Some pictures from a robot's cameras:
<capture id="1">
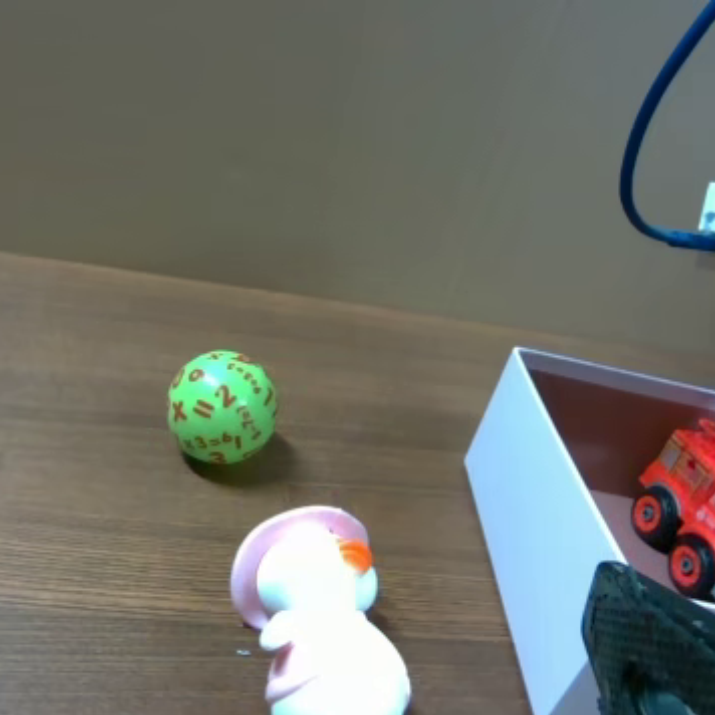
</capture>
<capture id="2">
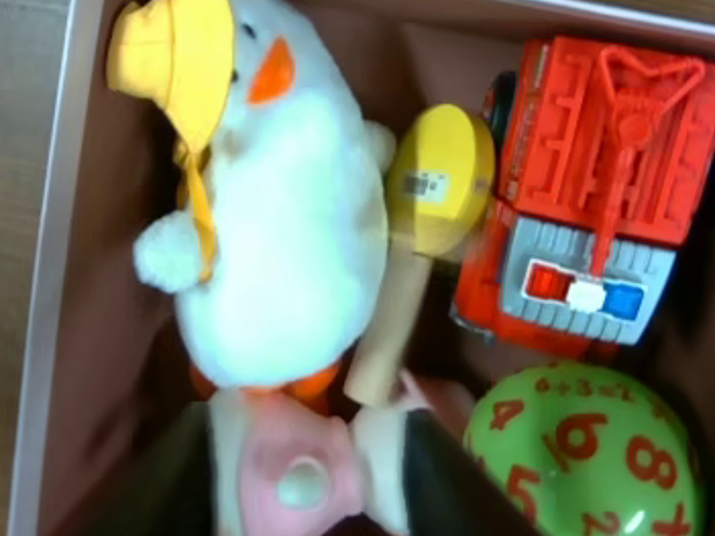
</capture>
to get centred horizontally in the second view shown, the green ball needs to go left.
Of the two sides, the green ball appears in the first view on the left.
